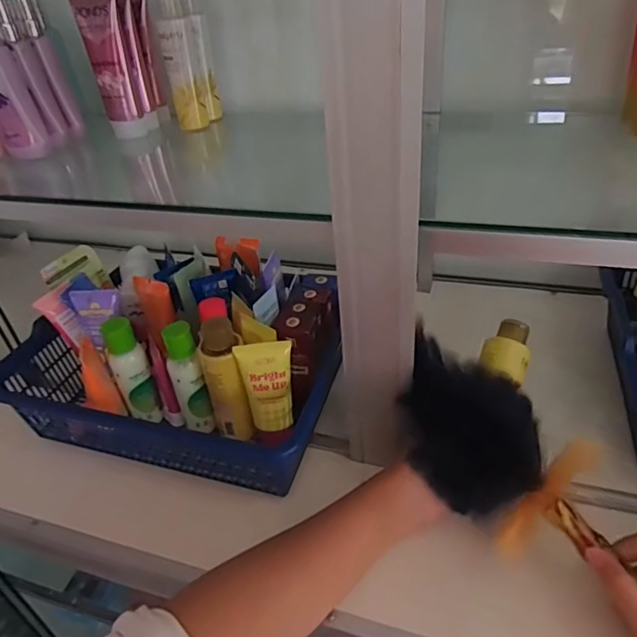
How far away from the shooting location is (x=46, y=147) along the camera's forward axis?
548mm

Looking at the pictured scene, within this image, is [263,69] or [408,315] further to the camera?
[263,69]

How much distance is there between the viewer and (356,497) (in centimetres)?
42.0

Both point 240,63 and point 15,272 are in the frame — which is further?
point 15,272

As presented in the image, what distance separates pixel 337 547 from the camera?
0.402 meters

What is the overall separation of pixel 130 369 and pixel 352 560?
0.924ft

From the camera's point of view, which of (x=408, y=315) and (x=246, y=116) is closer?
(x=408, y=315)

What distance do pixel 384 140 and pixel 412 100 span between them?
0.094 ft

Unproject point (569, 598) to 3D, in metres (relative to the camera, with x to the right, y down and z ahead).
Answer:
(0.185, 0.204, 0.378)

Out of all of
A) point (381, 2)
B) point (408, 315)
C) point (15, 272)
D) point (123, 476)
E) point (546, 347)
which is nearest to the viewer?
point (381, 2)

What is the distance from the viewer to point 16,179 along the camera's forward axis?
55.4 cm

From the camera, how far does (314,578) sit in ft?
1.276

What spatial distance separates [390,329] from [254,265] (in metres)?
0.223

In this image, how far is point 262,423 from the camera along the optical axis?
0.496m

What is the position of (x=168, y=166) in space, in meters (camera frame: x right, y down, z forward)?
(-0.201, -0.205, 0.655)

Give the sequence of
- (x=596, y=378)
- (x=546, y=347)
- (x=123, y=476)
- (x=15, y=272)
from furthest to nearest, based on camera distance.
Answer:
(x=123, y=476)
(x=15, y=272)
(x=546, y=347)
(x=596, y=378)

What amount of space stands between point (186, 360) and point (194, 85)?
326 millimetres

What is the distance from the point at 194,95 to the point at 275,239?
32.7 centimetres

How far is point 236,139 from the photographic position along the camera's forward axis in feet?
2.363

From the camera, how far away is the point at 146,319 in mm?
599

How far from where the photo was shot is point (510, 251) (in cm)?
69.6

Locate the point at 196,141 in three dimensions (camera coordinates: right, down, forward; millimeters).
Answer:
(-153, -223, 612)

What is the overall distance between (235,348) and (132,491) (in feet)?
2.745
